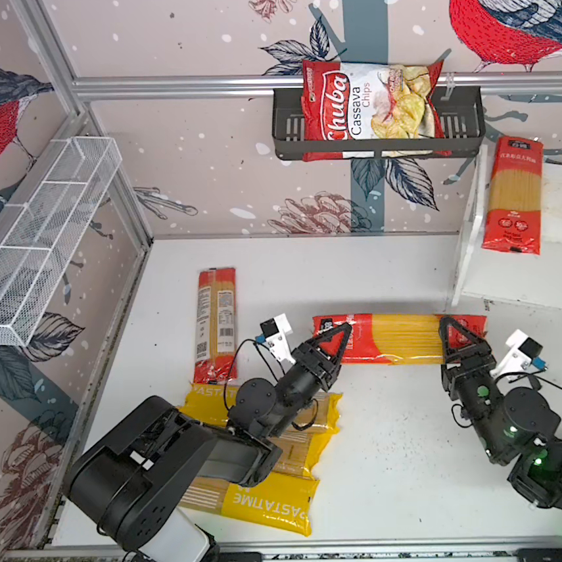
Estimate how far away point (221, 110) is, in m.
1.022
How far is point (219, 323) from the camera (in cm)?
103.7
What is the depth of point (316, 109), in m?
0.890
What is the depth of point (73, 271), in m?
0.993
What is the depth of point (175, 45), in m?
0.914
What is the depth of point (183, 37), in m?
0.908
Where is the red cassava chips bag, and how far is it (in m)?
(341, 100), 0.886 m
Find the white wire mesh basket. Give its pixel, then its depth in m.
(7, 299), 0.718 m
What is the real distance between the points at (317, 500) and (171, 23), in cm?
89.1
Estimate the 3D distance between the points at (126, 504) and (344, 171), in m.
0.868
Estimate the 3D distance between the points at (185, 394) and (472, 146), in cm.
73.9
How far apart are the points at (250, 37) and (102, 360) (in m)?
0.754
